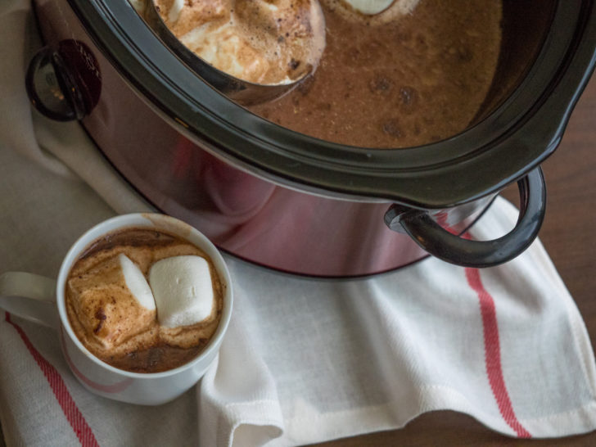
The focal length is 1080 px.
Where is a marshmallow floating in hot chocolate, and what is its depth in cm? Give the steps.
Pixel: (113, 301)
Edges: (103, 260), (121, 342)
Size in the image = √((121 − 103)² + (342 − 260)²) = 84 px
Physical size ≈ 3.9 cm
Distance from the camera = focal length × physical size / size in the image = 1080 × 3.9 / 84 = 50.1 cm
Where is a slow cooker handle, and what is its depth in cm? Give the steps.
Pixel: (470, 247)
Edges: (390, 228), (544, 218)
Size in the image = √((544 − 390)² + (228 − 218)²) = 154 px
Physical size ≈ 7.1 cm
Distance from the camera = focal length × physical size / size in the image = 1080 × 7.1 / 154 = 49.8 cm
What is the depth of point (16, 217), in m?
0.597
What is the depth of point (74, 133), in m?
0.607
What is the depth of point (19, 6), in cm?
58.3
